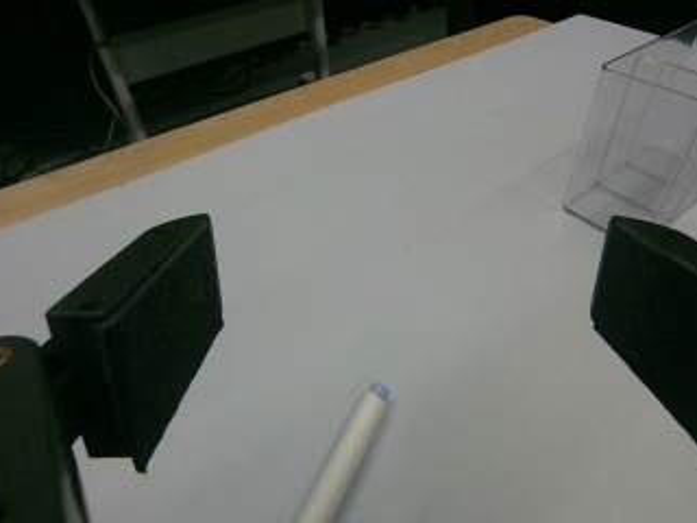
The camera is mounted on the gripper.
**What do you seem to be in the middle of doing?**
Possibly reaching to pick up the white pen-like stick

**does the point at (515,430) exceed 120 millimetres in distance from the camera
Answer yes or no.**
Yes.

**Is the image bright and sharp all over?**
No, the white surface is fairly well lit, but the background is very dark and the image is a little soft.

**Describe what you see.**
Two dark gripper fingers are open above a white tabletop with a white pen-like stick between them, and a clear plastic container stands at the upper right.

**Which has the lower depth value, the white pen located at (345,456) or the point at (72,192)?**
The white pen located at (345,456).

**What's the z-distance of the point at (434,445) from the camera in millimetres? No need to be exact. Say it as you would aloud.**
Two hundred fifteen millimetres.

